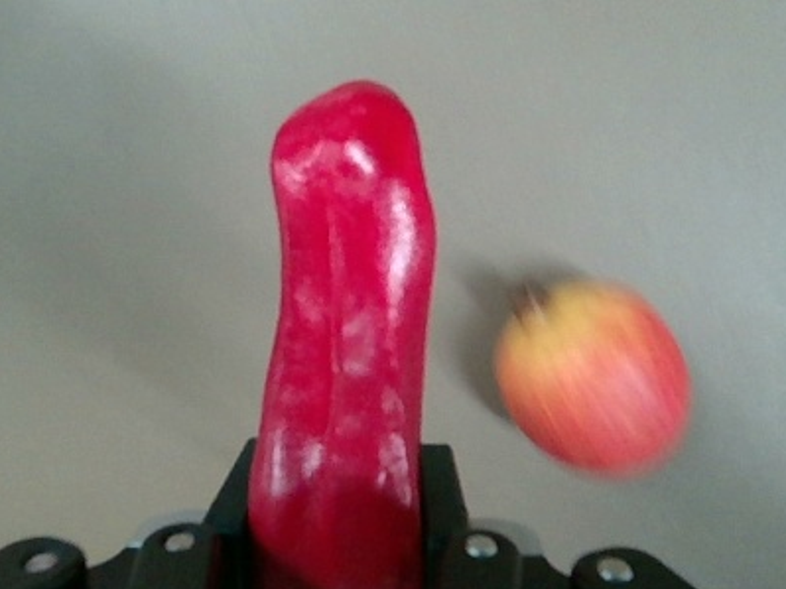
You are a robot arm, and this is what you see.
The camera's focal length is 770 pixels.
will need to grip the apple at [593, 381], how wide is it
7.3 cm
